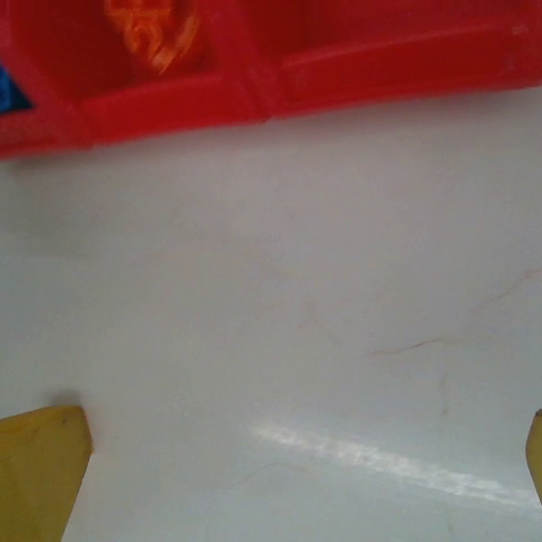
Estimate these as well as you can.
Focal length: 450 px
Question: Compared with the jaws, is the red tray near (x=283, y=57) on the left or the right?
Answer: Left

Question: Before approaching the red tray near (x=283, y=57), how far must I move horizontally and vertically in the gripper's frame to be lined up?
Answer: Left 11 mm / up 69 mm

